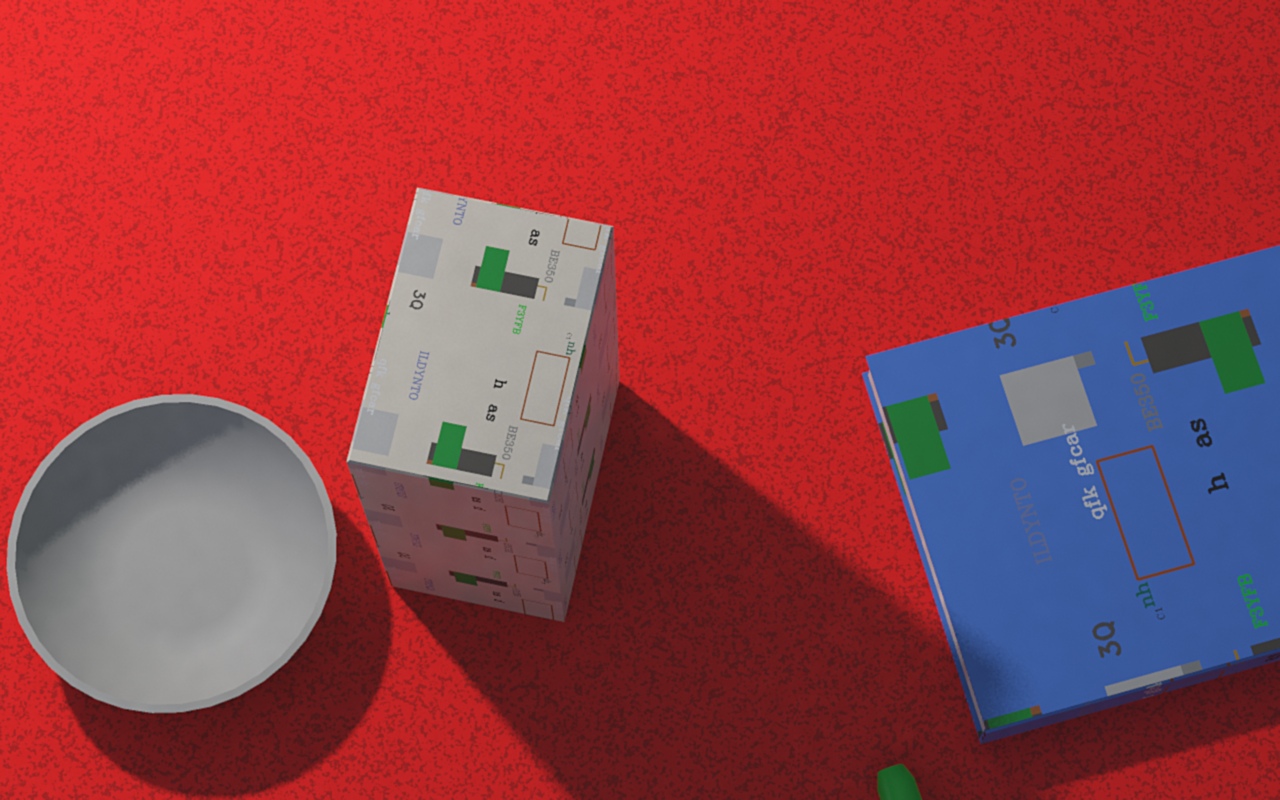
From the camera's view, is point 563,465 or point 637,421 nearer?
point 563,465

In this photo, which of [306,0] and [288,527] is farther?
[306,0]

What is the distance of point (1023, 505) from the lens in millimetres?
1042

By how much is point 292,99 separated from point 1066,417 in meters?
0.328

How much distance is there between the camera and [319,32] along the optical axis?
3.694 ft

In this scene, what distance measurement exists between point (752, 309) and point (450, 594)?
0.530 ft

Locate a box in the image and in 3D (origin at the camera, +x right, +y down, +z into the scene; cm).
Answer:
[489,403], at (-4.8, 0.1, 90.9)

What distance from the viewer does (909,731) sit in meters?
1.037

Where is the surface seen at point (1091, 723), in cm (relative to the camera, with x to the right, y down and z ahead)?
(16.6, 11.9, 103.7)

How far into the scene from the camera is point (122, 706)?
1012 mm

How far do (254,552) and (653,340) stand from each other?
172 millimetres

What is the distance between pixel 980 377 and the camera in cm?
105.7

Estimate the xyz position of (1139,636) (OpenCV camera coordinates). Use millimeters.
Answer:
(181, 86, 1026)

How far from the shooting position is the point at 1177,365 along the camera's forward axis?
1058mm

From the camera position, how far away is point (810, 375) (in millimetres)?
1080

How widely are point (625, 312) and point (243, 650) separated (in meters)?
0.195

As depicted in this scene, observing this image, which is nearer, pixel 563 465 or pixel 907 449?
pixel 563 465

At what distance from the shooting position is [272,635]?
1037mm
